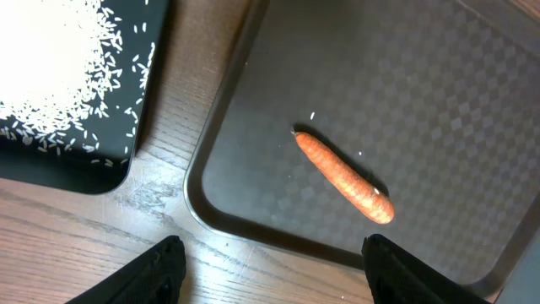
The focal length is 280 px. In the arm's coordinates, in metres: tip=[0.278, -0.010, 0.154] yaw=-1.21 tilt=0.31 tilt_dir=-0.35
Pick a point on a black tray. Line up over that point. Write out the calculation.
Black tray: at (413, 79)
Spot straight below the gripper: (235, 151)
Gap right in the image ≈ 0.173 m
Gap up in the image ≈ 0.066 m
Image right, in the arm's axes = (cos(yaw), sin(yaw)) = (cos(-1.21), sin(-1.21)) = (0.353, -0.936)
Image up, in the arm's axes = (-sin(yaw), cos(yaw)) = (0.936, 0.353)
Move = gap right · image right + gap up · image up = 0.173 · (0.353, -0.936) + 0.066 · (0.936, 0.353) = (0.123, -0.139) m
New position = tip + move = (0.278, -0.010) + (0.123, -0.139) = (0.401, -0.149) m
Length of the move = √(0.123² + (-0.139)²) = 0.186 m
Lined up before moving (within 0.02 m)? 0.186 ≥ 0.02, so no
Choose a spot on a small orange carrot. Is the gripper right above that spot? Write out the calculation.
Small orange carrot: at (369, 201)
Spot straight below the gripper: (235, 151)
Gap right in the image ≈ 0.124 m
Gap up in the image ≈ -0.047 m
Image right, in the arm's axes = (cos(yaw), sin(yaw)) = (cos(-1.21), sin(-1.21)) = (0.353, -0.936)
Image up, in the arm's axes = (-sin(yaw), cos(yaw)) = (0.936, 0.353)
Move = gap right · image right + gap up · image up = 0.124 · (0.353, -0.936) + (-0.047) · (0.936, 0.353) = (0.000, -0.133) m
New position = tip + move = (0.278, -0.010) + (0.000, -0.133) = (0.278, -0.143) m
Length of the move = √(0.000² + (-0.133)²) = 0.133 m
Lined up (within 0.02 m)? 0.133 ≥ 0.02, so no
